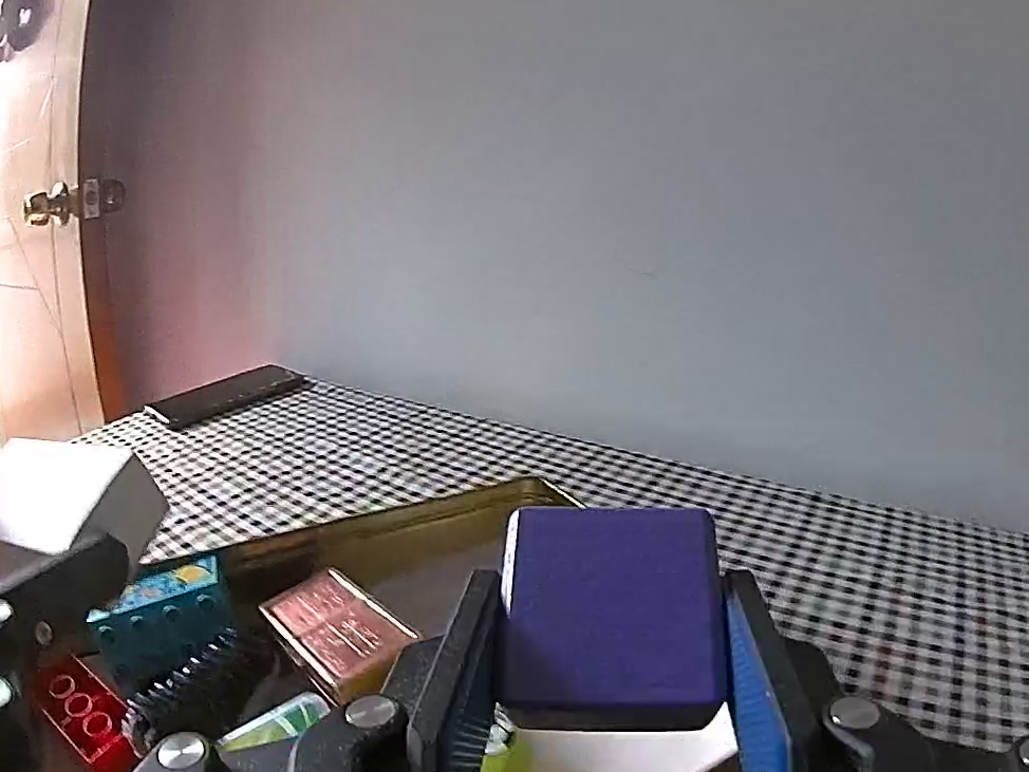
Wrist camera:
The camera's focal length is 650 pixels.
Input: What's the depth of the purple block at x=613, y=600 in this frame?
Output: 10.4 cm.
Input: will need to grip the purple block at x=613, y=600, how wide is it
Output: 3.6 cm.
